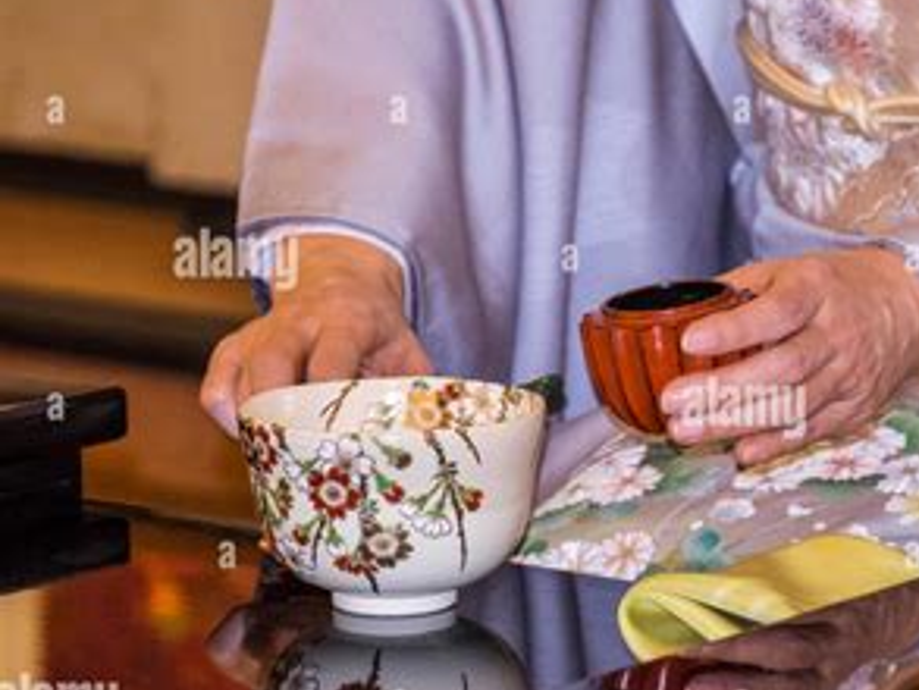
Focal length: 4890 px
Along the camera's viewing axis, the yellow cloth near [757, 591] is 2.1 metres out.
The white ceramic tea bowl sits 2.1 metres from the camera.
